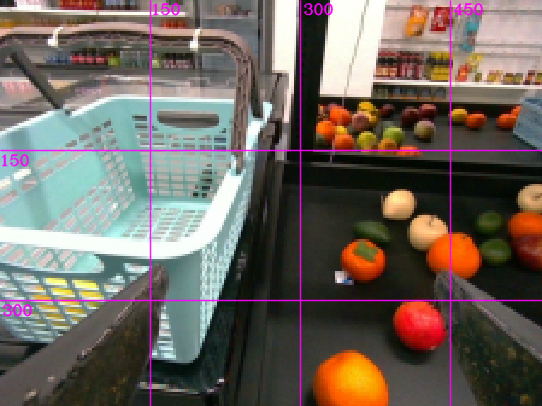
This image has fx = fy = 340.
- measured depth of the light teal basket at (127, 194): 58.2 centimetres
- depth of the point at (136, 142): 57.4 centimetres
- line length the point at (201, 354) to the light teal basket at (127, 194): 32.9 centimetres
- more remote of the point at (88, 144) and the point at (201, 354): The point at (88, 144)
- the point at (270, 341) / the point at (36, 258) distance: 35.7 centimetres
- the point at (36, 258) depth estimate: 39.6 centimetres
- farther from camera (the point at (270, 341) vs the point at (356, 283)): The point at (356, 283)
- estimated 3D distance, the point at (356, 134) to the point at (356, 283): 88.8 centimetres
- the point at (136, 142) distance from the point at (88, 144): 9.6 centimetres
